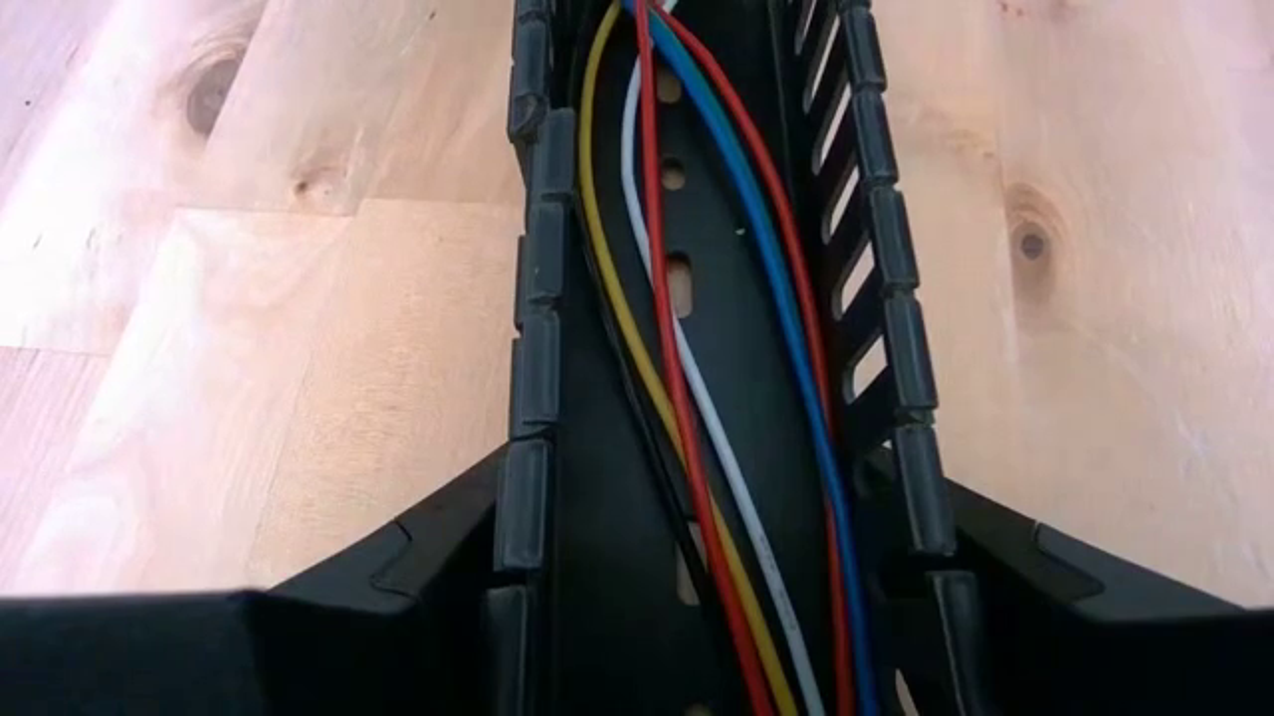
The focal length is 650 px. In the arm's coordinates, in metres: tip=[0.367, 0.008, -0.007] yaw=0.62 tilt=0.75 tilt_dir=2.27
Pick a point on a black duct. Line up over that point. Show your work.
Black duct: pixel (747, 364)
Where the gripper would land: (701, 476)
Error right in the picture: about 0.008 m
Error up in the picture: about 0.014 m
Picture right, in the arm's axes = (cos(yaw), sin(yaw)) = (cos(0.62), sin(0.62)) = (0.814, 0.581)
Picture up, in the arm's axes = (-sin(yaw), cos(yaw)) = (-0.581, 0.814)
Move = error right * picture right + error up * picture up = 0.008 * (0.814, 0.581) + 0.014 * (-0.581, 0.814) = (-0.002, 0.016) m
New position = tip + move = (0.367, 0.008) + (-0.002, 0.016) = (0.365, 0.024) m
Length of the move = sqrt((-0.002)^2 + 0.016^2) = 0.016 m
Lined up before the move (within 0.02 m)? 0.016 < 0.02, so yes
